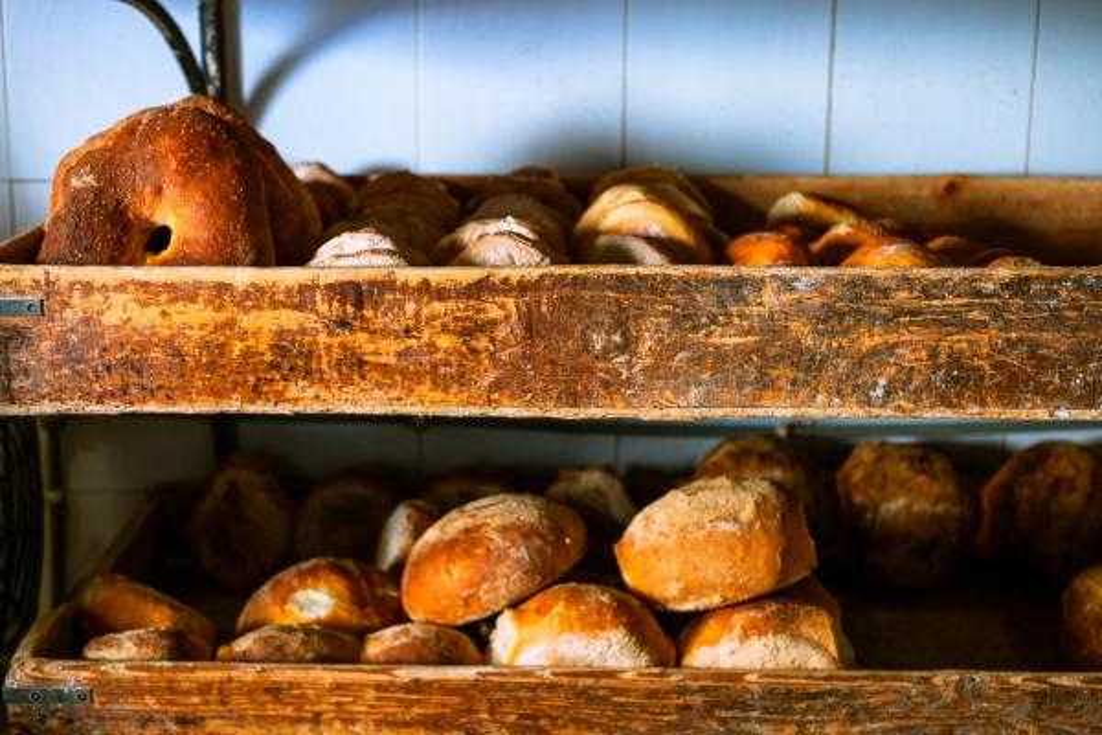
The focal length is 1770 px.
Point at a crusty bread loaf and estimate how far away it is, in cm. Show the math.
Position in the image: (715, 544)
Endpoints: (618, 561), (805, 528)
Apparent span = √((805 - 618)² + (561 - 528)²) = 190 px
Real span ≈ 24.3 cm
Depth = focal length × real span / apparent span = 1770 × 24.3 / 190 = 226.4 cm
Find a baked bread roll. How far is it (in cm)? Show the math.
Position in the image: (162, 195)
Endpoints: (52, 203), (316, 214)
Apparent span = √((316 - 52)² + (214 - 203)²) = 264 px
Real span ≈ 32.1 cm
Depth = focal length × real span / apparent span = 1770 × 32.1 / 264 = 215.2 cm
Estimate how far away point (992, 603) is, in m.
2.73
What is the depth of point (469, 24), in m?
2.94
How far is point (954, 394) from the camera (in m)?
2.05
